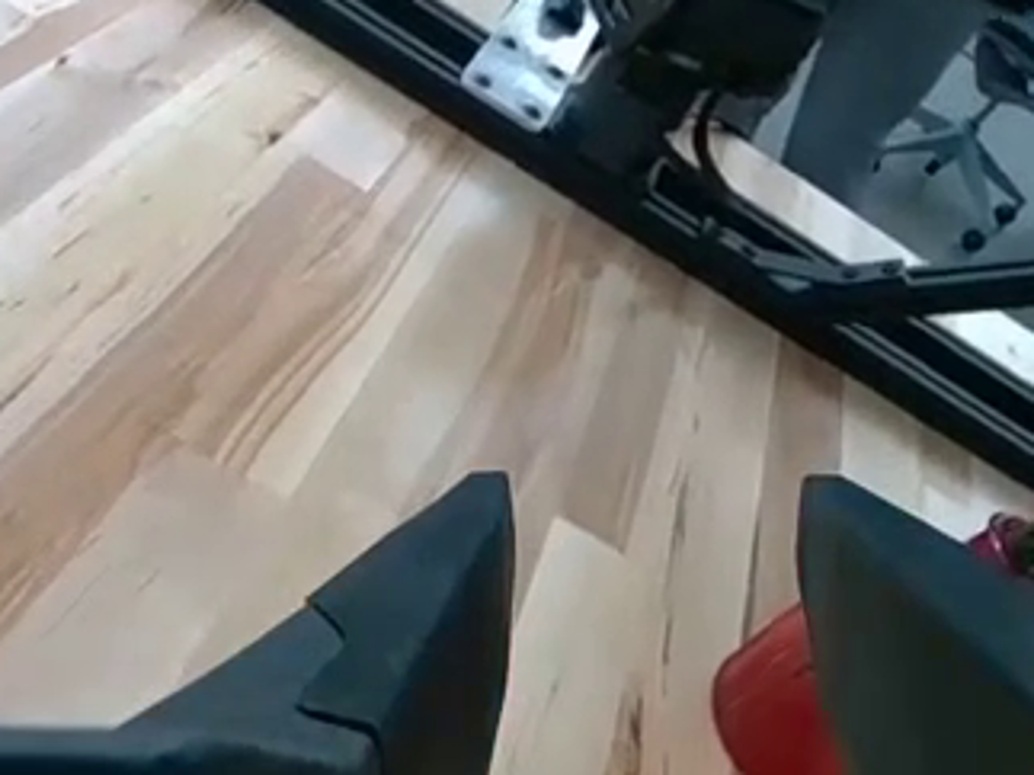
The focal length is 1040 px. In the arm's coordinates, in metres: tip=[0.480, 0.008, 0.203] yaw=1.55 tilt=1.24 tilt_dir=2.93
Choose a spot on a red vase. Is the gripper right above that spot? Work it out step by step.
Red vase: at (782, 712)
Spot straight below the gripper: below the picture
Error right in the picture ≈ 0.167 m
Error up in the picture ≈ 0.113 m
Picture right, in the arm's axes = (cos(yaw), sin(yaw)) = (cos(1.55), sin(1.55)) = (0.021, 1.000)
Picture up, in the arm's axes = (-sin(yaw), cos(yaw)) = (-1.000, 0.021)
Move = error right × picture right + error up × picture up = 0.167 × (0.021, 1.000) + 0.113 × (-1.000, 0.021) = (-0.109, 0.169) m
Goal = tip + move = (0.480, 0.008) + (-0.109, 0.169) = (0.371, 0.177) m
Length of the move = √((-0.109)² + 0.169²) = 0.201 m
Lined up (within 0.02 m)? 0.201 ≥ 0.02, so no
